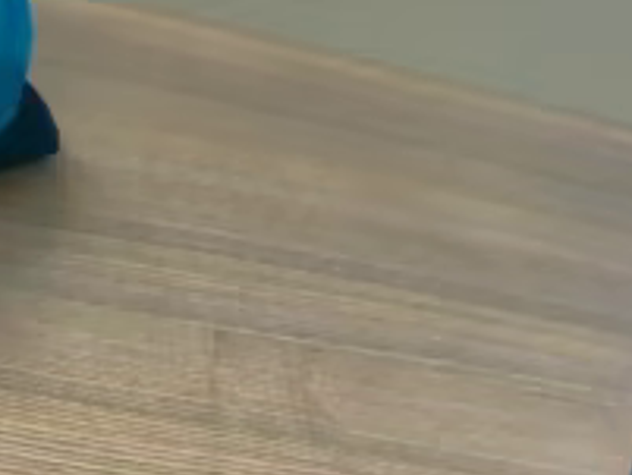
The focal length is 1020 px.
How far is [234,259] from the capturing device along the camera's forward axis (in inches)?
17.13

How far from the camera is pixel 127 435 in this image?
1.104 feet

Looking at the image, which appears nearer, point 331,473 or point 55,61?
point 331,473

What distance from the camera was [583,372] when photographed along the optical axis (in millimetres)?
465

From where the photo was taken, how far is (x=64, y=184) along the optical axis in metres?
0.434

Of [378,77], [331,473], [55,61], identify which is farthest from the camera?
[378,77]

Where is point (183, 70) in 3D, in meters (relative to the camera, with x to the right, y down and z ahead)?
(-0.074, -0.093, 0.560)

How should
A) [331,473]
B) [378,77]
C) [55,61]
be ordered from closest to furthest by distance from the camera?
[331,473] → [55,61] → [378,77]

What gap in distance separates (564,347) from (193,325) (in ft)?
0.570

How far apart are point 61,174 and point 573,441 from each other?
232mm

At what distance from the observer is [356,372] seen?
1.335 feet

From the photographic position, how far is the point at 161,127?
50.0cm

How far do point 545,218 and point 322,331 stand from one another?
0.195 m

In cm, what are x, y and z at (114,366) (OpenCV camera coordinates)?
(-7.1, 4.5, 35.9)

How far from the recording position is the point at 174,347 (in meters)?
0.378

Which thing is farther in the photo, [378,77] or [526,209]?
[378,77]

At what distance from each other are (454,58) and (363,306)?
0.273 meters

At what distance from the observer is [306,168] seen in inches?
20.47

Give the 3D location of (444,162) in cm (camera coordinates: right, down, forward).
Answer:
(6.8, -4.3, 58.1)

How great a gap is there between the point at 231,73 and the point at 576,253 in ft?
0.673

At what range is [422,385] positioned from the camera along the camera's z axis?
0.415 m

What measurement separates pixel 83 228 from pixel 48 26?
0.182 meters
